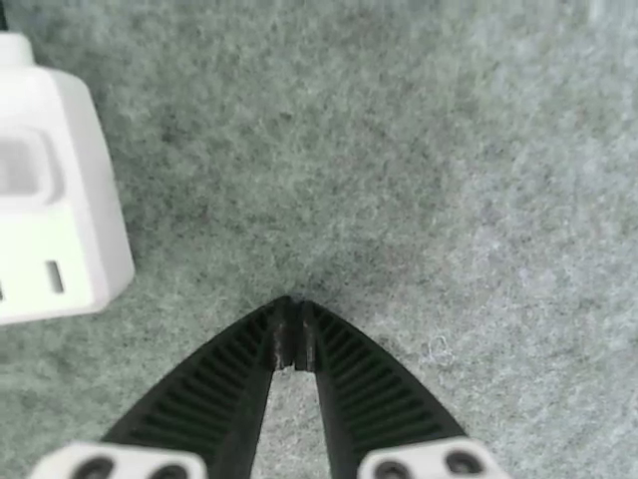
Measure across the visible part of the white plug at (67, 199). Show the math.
True size ≈ 5.7 cm
Endpoints: (67, 74), (67, 314)
Size in pixels = 314 - 74 = 240 px
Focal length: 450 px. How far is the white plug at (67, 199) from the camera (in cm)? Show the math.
Depth = focal length · true size / size in pixels = 450 · 5.7 / 240 = 10.7 cm
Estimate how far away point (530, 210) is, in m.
0.146
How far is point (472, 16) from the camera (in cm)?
12.9
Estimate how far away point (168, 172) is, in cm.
13.1
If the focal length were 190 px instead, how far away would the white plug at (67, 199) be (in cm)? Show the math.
Depth = focal length · true size / size in pixels = 190 · 5.7 / 240 = 4.5 cm
